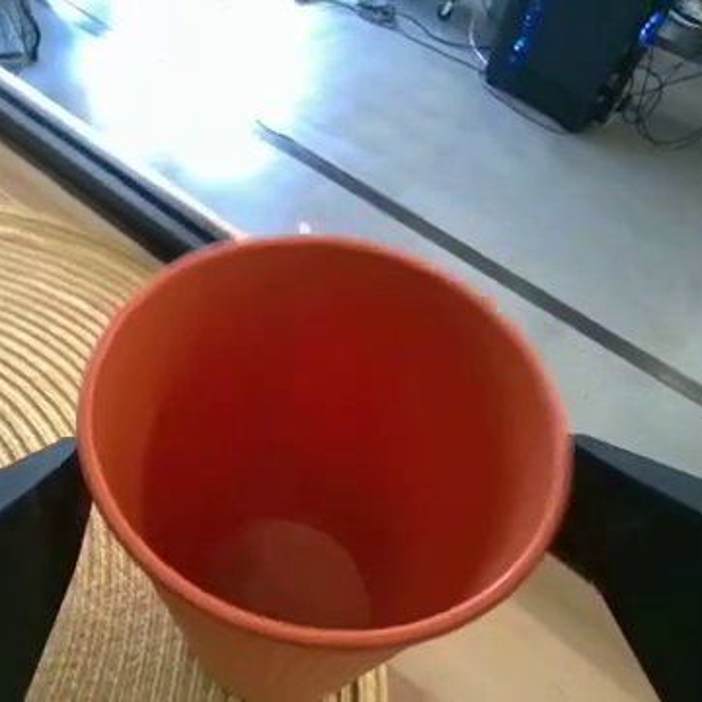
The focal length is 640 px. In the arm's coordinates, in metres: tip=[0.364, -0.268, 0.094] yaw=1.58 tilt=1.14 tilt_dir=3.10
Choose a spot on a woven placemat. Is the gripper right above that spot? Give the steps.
Woven placemat: pixel (22, 281)
Spot straight below the gripper: (283, 630)
Error right in the image ~ -0.107 m
Error up in the image ~ 0.140 m
Image right, in the arm's axes = (cos(yaw), sin(yaw)) = (cos(1.58), sin(1.58)) = (-0.009, 1.000)
Image up, in the arm's axes = (-sin(yaw), cos(yaw)) = (-1.000, -0.009)
Move = error right * image right + error up * image up = -0.107 * (-0.009, 1.000) + 0.140 * (-1.000, -0.009) = (-0.139, -0.108) m
New position = tip + move = (0.364, -0.268) + (-0.139, -0.108) = (0.225, -0.376) m
Length of the move = sqrt((-0.139)**2 + (-0.108)**2) = 0.176 m
Lined up (within 0.02 m)? 0.176 >= 0.02, so no
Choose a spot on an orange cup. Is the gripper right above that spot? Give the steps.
Orange cup: pixel (322, 426)
Spot straight below the gripper: (283, 630)
Error right in the image ~ 0.004 m
Error up in the image ~ 0.029 m
Image right, in the arm's axes = (cos(yaw), sin(yaw)) = (cos(1.58), sin(1.58)) = (-0.009, 1.000)
Image up, in the arm's axes = (-sin(yaw), cos(yaw)) = (-1.000, -0.009)
Move = error right * image right + error up * image up = 0.004 * (-0.009, 1.000) + 0.029 * (-1.000, -0.009) = (-0.029, 0.004) m
New position = tip + move = (0.364, -0.268) + (-0.029, 0.004) = (0.335, -0.264) m
Length of the move = sqrt((-0.029)**2 + 0.004**2) = 0.029 m
Lined up (within 0.02 m)? 0.029 >= 0.02, so no
